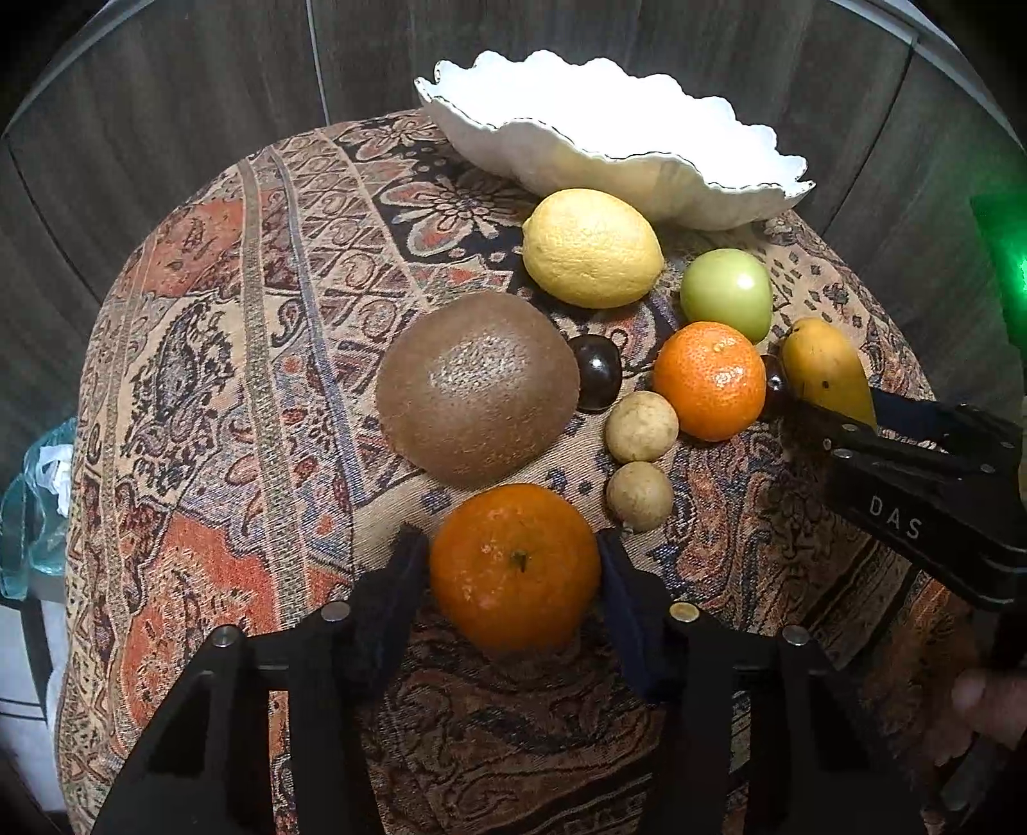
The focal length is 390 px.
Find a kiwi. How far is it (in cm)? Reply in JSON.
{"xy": [479, 384], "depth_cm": 10.7}
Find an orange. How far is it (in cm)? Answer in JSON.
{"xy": [515, 557], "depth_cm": 9.0}
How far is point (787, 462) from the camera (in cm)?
14.5
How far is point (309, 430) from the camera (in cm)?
14.0
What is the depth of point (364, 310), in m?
0.169
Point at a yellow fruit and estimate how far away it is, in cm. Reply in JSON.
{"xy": [594, 253], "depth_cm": 14.0}
